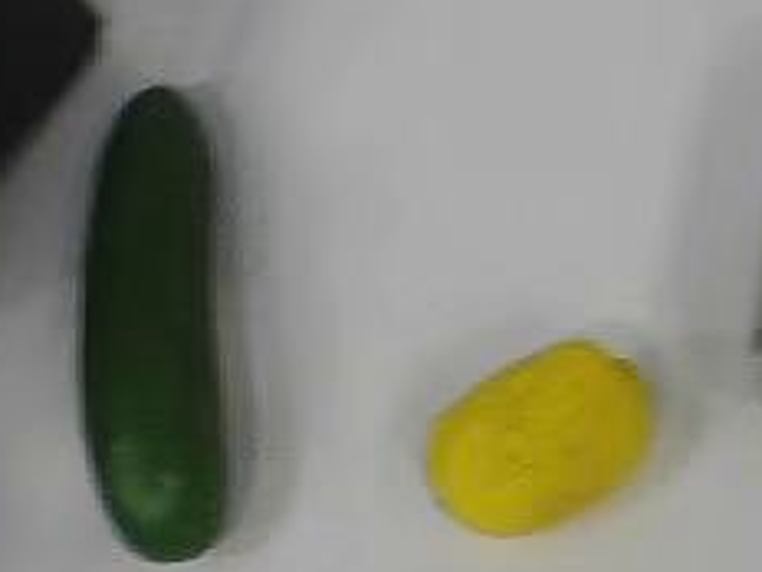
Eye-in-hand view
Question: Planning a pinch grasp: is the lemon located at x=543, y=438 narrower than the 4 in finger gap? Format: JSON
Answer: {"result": true}

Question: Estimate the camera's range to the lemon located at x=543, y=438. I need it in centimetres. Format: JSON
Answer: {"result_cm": 44}

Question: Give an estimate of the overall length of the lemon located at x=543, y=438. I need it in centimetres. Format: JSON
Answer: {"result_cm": 7}

